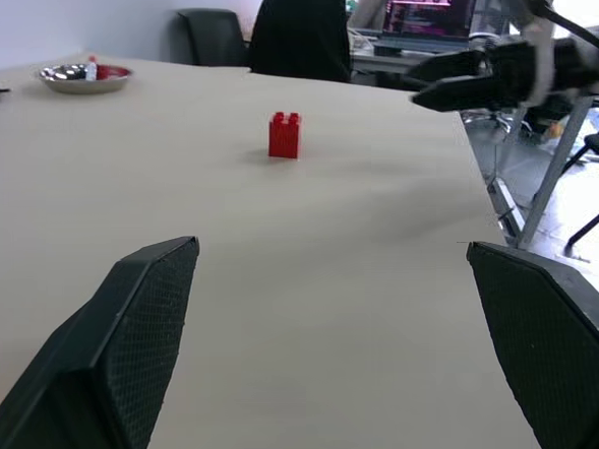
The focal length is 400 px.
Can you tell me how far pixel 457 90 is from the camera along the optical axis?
13.58 inches

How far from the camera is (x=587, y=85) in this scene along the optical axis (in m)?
0.324

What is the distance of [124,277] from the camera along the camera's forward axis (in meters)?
0.073

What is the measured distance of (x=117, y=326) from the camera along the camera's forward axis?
62mm

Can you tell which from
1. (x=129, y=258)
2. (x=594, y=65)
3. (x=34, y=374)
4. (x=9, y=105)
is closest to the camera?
(x=34, y=374)

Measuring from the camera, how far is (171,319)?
8.1cm

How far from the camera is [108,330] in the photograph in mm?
61

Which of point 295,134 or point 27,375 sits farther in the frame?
point 295,134

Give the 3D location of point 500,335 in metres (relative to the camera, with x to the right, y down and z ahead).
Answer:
(0.043, 0.024, 0.084)

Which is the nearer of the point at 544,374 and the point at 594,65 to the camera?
the point at 544,374

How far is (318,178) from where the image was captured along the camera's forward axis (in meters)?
0.379

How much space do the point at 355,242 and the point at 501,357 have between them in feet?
0.659

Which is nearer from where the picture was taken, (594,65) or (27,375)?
(27,375)

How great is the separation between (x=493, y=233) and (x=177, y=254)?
0.918ft

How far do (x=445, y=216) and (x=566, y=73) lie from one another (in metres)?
0.153

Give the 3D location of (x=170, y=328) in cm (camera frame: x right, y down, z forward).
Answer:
(-2.6, 2.1, 8.0)

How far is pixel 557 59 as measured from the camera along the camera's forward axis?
0.318 metres

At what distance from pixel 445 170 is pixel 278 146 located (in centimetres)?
17.6

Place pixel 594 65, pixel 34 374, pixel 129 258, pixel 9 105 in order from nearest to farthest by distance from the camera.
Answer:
pixel 34 374, pixel 129 258, pixel 594 65, pixel 9 105

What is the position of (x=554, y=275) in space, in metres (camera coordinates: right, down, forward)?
(0.047, 0.009, 0.072)

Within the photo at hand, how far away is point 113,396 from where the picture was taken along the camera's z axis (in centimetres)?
6.0

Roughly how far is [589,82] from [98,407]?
15.77 inches

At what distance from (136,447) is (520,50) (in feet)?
1.196
